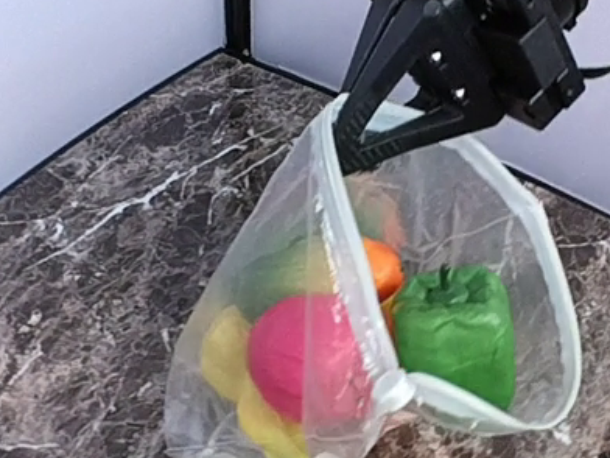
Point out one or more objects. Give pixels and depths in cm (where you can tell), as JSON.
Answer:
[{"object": "orange", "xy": [380, 265]}, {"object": "green pepper", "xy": [458, 335], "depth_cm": 26.4}, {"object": "red apple", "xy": [310, 359]}]

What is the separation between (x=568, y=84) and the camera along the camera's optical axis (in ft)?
0.619

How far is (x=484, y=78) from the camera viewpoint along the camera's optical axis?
0.206 m

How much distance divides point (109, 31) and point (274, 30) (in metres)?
0.257

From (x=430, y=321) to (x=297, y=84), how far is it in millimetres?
496

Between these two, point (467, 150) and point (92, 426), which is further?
point (92, 426)

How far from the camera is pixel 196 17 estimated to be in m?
0.720

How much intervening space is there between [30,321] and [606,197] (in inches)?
26.07

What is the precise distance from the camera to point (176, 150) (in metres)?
0.599

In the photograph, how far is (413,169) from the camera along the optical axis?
277mm

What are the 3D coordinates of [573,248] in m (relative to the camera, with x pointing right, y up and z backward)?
(0.280, -0.022, -0.510)

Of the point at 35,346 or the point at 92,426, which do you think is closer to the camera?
the point at 92,426

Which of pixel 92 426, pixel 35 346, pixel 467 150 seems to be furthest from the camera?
pixel 35 346

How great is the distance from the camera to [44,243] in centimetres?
49.9

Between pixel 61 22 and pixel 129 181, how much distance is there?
8.09 inches

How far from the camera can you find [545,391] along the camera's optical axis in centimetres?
27.0

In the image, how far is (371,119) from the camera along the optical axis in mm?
215

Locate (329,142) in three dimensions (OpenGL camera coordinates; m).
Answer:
(0.010, 0.035, -0.213)
